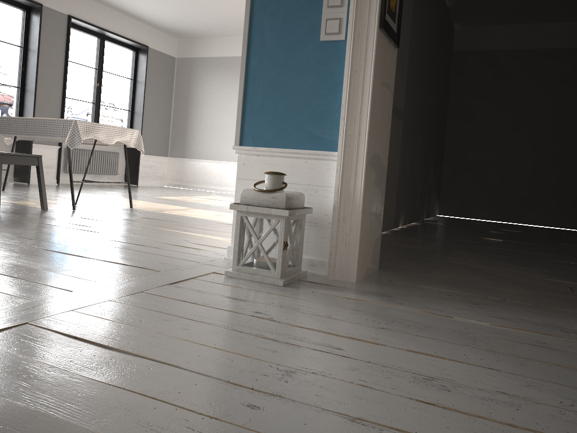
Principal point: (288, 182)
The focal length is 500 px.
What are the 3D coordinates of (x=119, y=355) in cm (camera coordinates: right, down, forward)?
(-42, 43, 123)

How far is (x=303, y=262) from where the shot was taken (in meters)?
2.41

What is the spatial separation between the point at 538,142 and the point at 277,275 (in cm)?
655

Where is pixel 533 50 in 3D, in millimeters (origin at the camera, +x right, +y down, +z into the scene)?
(3655, -1969, 7443)

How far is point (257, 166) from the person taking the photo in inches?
100

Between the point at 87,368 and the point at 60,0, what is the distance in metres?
7.74

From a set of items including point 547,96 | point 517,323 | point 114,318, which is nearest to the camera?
point 114,318

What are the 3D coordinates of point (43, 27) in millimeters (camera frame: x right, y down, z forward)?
(-3592, -2274, 7315)

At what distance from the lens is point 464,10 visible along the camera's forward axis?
715cm

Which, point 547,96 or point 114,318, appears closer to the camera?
point 114,318

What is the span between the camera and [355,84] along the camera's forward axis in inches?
90.6

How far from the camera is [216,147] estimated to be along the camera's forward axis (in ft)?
31.9

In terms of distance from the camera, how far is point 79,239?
286 cm

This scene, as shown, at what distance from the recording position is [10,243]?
2.57 meters

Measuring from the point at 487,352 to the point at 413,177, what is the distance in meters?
4.39

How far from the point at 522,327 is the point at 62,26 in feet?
25.6

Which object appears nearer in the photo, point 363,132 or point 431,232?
point 363,132

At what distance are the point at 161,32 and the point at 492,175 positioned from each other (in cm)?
657

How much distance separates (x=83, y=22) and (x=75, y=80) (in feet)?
137

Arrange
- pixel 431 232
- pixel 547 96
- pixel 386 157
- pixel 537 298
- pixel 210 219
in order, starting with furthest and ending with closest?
pixel 547 96 → pixel 431 232 → pixel 210 219 → pixel 386 157 → pixel 537 298

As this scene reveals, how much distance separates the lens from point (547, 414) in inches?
42.9

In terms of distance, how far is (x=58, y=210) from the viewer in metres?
4.23

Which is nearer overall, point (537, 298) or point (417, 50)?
point (537, 298)
